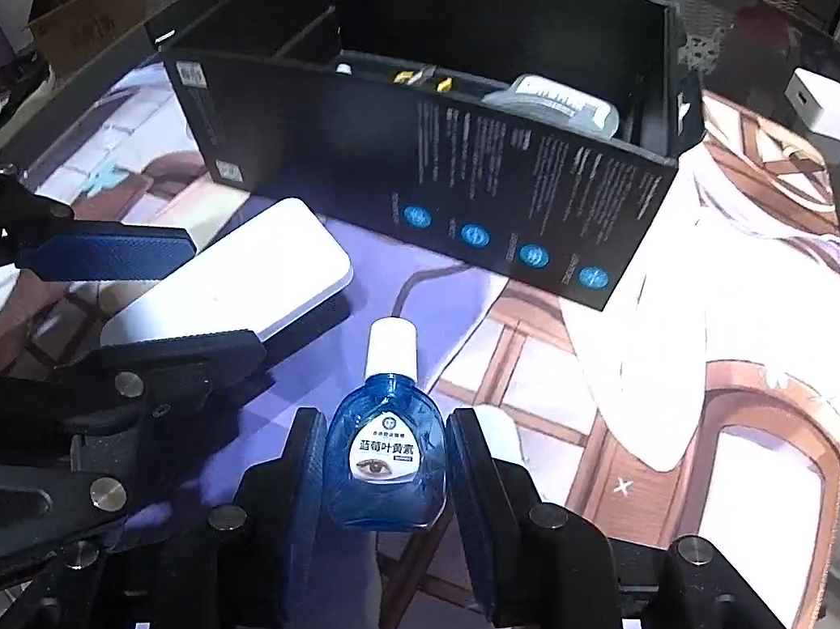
### If I'm looking through this camera, how far away is the blue eye-drop bottle at (385, 444)?
11.1cm

### Give an estimate of the distance between the black box at (539, 203) and the blue eye-drop bottle at (385, 444).
8.3cm

### Measure the width of the blue eye-drop bottle at (385, 444) from the image.
2.7cm

